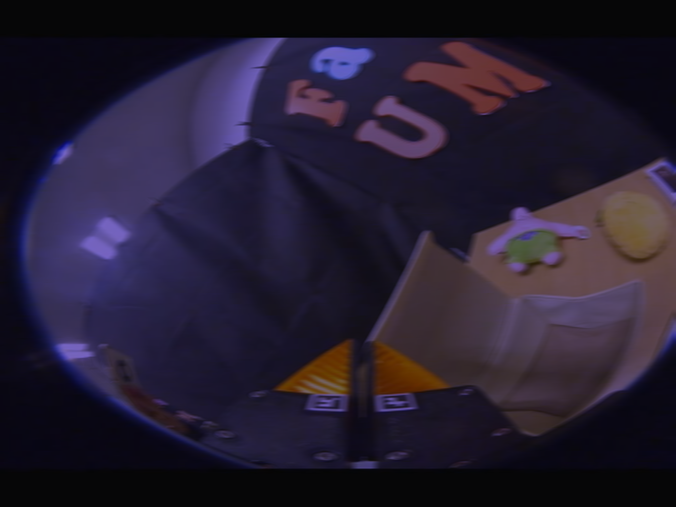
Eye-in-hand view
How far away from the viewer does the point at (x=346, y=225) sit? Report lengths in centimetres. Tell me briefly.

98.2 centimetres, roughly.

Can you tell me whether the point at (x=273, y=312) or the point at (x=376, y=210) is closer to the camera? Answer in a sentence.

That's the point at (x=273, y=312).

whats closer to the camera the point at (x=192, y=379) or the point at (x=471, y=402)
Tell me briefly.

Closer: the point at (x=471, y=402)

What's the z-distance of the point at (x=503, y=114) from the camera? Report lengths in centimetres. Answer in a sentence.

The point at (x=503, y=114) sits about 40.3 centimetres away.

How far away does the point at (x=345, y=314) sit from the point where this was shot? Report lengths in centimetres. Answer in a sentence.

The depth is 84.6 centimetres.

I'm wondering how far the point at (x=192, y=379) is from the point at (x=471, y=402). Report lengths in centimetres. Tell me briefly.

90.4 centimetres

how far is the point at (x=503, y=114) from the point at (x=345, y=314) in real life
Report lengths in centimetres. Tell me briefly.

About 95.1 centimetres apart.

